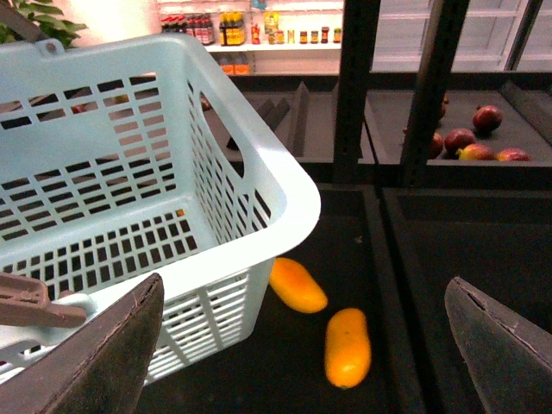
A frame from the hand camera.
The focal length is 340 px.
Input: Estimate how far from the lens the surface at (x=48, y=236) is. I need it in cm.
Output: 39.5 cm
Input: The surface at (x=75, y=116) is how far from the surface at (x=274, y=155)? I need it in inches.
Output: 9.3 in
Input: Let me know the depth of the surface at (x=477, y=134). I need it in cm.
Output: 106.1 cm
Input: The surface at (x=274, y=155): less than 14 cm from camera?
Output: no
